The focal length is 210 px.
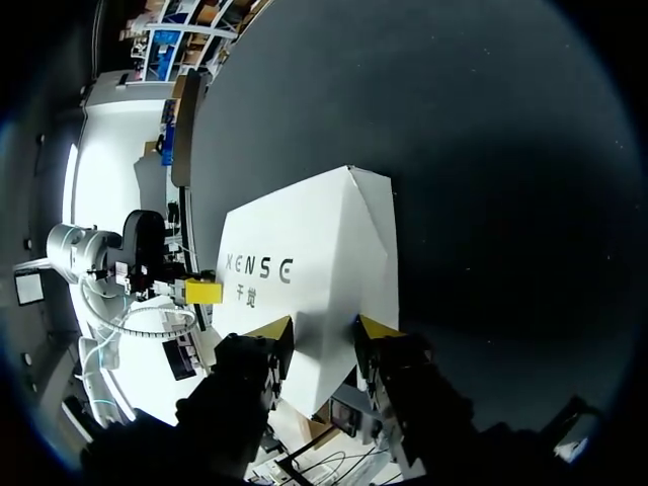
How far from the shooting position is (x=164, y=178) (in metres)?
2.16

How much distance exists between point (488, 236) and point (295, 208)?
114 mm

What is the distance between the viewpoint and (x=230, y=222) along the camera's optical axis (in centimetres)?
21.8

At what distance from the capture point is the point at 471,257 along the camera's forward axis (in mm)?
99

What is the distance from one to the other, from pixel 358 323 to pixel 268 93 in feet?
0.94

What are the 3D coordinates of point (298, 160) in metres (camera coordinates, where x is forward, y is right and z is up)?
(0.195, -0.027, 0.080)

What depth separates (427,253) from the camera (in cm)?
11.8

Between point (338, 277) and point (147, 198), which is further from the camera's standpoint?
point (147, 198)

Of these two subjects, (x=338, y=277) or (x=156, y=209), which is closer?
(x=338, y=277)

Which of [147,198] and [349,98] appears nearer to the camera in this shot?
[349,98]

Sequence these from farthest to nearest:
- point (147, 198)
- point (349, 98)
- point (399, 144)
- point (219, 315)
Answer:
point (147, 198)
point (219, 315)
point (349, 98)
point (399, 144)

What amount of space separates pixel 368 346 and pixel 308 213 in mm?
77

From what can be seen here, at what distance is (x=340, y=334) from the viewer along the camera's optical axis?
103 millimetres

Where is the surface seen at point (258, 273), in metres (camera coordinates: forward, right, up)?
(0.146, -0.048, -0.021)

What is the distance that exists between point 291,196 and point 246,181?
0.604 feet

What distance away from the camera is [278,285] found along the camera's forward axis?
0.13 meters

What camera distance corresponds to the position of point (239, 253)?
0.18 metres

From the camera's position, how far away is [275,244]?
137mm

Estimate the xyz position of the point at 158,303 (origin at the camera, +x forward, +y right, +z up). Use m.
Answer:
(2.322, -2.461, -0.873)

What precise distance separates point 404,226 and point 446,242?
0.03 metres

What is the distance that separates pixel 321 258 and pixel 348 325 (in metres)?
0.04

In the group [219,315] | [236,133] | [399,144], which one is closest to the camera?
[399,144]

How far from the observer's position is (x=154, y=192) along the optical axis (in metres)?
2.10
